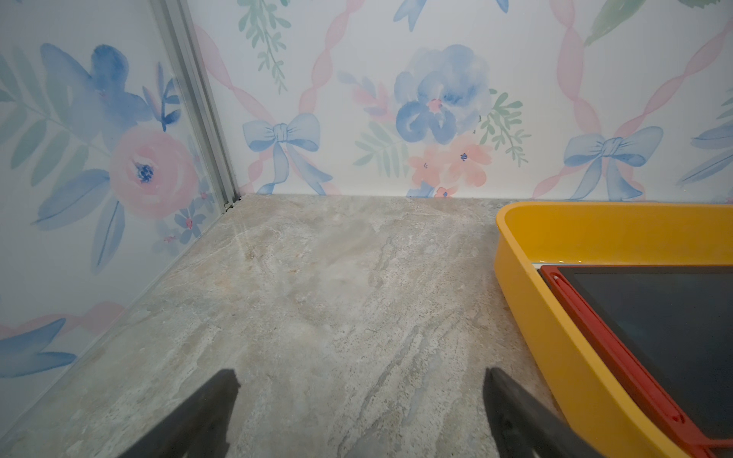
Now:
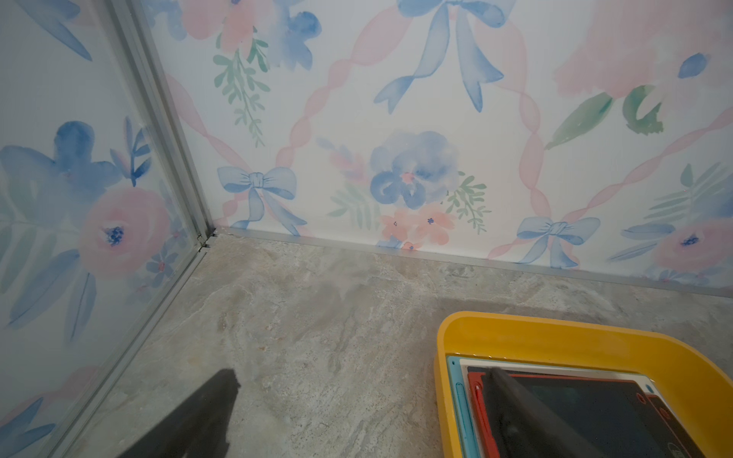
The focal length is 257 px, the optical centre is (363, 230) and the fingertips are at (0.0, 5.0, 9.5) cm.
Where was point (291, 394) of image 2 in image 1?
[330, 306]
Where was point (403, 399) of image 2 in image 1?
[463, 306]
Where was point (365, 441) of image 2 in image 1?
[423, 344]
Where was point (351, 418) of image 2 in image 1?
[403, 324]
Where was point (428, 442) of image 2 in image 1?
[504, 344]
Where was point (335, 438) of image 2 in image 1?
[386, 342]
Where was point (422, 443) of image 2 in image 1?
[496, 344]
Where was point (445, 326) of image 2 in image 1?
[503, 214]
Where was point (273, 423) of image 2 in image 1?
[311, 330]
